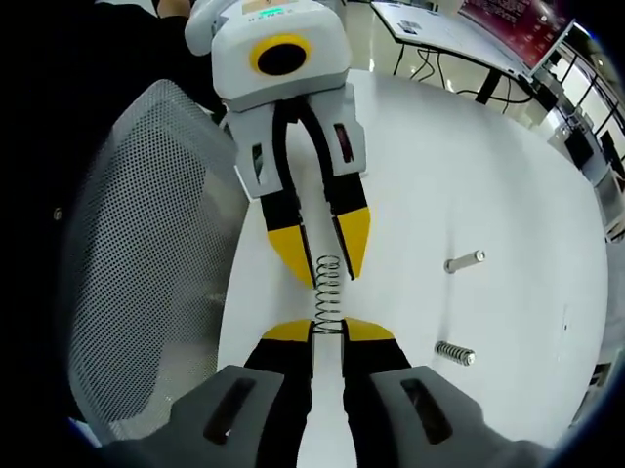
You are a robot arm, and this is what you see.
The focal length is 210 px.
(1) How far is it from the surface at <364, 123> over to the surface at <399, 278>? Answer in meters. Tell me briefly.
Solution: They're about 0.218 metres apart.
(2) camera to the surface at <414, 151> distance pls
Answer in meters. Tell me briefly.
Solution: I'd estimate 0.249 metres.
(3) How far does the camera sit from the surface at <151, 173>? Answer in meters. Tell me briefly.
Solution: Maybe 0.143 metres.
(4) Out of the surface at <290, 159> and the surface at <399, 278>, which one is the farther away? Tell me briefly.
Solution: That's the surface at <290, 159>.
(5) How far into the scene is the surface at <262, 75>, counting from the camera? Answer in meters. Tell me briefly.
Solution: That's 0.079 metres.
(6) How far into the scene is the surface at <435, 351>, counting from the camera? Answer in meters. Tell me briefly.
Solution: The surface at <435, 351> sits about 0.166 metres away.
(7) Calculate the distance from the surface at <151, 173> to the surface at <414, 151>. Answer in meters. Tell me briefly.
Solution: Just about 0.313 metres.
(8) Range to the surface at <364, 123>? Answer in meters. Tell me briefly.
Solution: Looks like 0.269 metres.
